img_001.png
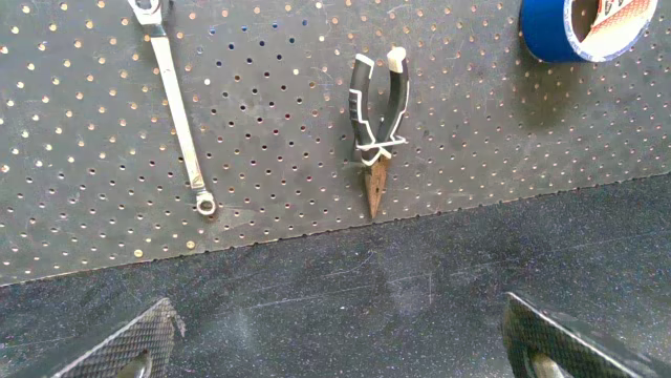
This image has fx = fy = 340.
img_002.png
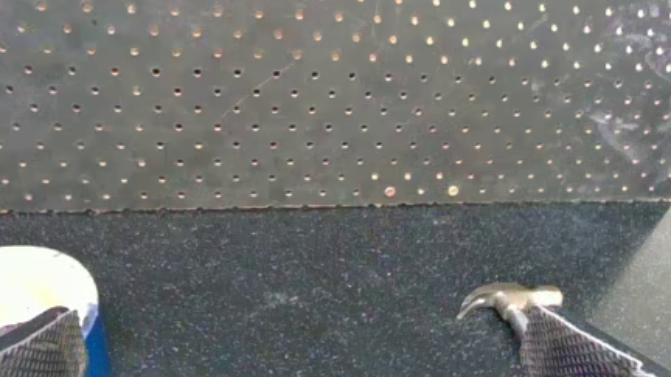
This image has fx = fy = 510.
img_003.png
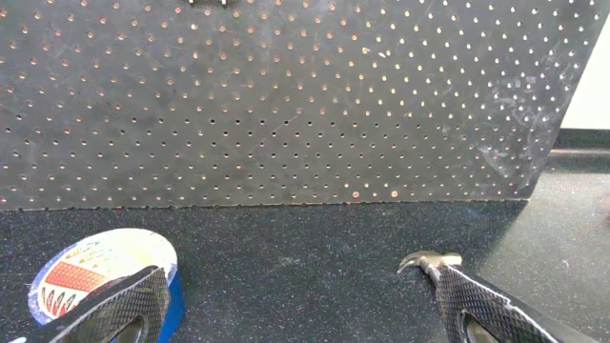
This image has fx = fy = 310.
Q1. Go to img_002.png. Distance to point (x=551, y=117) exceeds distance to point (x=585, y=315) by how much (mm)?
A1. Around 57 millimetres deeper.

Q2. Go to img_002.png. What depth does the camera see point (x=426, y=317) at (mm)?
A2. 308 millimetres, roughly.

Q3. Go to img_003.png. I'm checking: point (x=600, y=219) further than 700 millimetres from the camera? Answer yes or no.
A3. no

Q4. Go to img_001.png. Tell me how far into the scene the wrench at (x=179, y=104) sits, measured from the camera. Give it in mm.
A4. That's 289 millimetres.

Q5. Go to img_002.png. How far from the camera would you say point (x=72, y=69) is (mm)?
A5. 303 millimetres, roughly.

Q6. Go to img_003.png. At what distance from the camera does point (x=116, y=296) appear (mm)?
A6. 74 millimetres.

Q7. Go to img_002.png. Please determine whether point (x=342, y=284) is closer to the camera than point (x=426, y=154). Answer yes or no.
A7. yes

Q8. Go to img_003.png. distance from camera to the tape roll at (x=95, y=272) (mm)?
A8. About 253 millimetres from the camera.

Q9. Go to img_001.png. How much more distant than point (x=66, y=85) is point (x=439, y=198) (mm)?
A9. 109 millimetres behind.

